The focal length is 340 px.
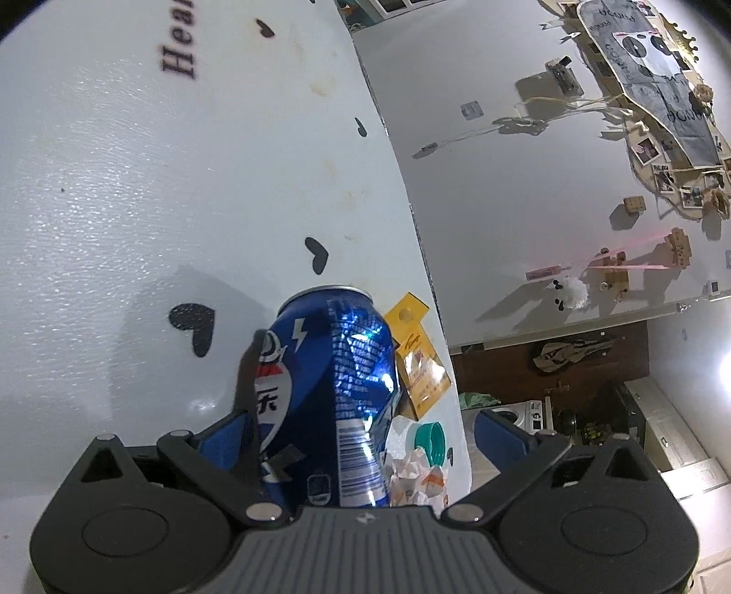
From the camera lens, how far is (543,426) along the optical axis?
2.320m

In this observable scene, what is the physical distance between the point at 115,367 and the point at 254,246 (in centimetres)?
10.7

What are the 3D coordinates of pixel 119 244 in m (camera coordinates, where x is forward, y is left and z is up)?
(0.111, 0.102, 0.037)

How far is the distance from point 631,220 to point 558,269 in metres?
0.280

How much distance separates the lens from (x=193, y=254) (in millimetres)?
147

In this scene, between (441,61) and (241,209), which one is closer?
(241,209)

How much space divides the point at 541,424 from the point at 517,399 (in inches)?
27.42

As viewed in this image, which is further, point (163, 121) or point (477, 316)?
point (477, 316)

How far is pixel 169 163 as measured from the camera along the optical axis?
0.135 m

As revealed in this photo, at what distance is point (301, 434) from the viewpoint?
0.129 metres

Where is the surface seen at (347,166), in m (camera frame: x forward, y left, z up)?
(0.311, 0.017, 0.166)

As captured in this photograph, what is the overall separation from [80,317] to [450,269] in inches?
37.69

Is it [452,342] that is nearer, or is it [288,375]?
[288,375]

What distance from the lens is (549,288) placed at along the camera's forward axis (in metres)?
0.847

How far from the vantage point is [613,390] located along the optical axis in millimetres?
2548

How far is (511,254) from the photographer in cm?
87.4

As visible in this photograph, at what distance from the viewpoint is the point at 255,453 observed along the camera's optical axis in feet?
0.517

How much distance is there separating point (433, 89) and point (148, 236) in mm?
1052

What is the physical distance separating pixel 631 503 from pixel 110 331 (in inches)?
6.68

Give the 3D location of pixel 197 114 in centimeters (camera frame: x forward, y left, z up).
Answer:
(15.1, 9.8, 12.8)

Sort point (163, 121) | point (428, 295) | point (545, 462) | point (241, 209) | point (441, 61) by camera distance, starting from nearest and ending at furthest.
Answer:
point (545, 462)
point (163, 121)
point (241, 209)
point (428, 295)
point (441, 61)

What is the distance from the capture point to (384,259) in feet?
1.135

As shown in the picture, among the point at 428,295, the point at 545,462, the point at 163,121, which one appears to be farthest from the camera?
the point at 428,295
